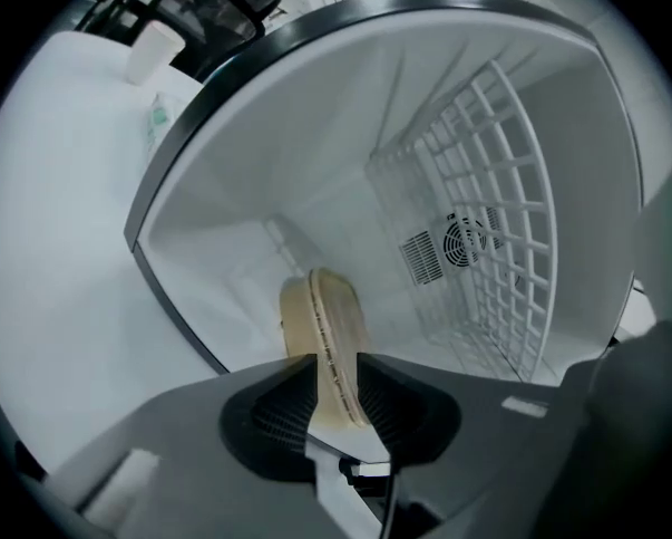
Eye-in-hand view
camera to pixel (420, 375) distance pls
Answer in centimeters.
about 6 centimeters
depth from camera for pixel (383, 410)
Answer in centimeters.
about 7 centimeters
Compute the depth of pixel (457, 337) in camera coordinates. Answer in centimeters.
about 28 centimeters
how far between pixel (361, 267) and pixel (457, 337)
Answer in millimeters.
about 242 millimeters
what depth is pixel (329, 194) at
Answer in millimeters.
about 242 millimeters
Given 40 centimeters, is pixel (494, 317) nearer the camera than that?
yes
